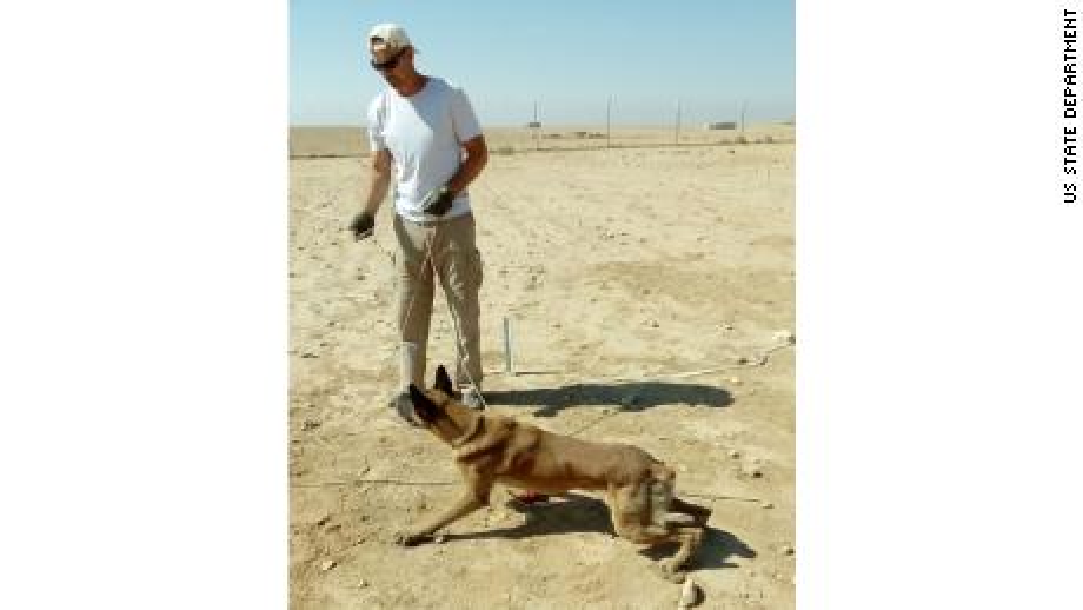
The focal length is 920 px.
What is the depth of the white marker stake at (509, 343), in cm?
625.0
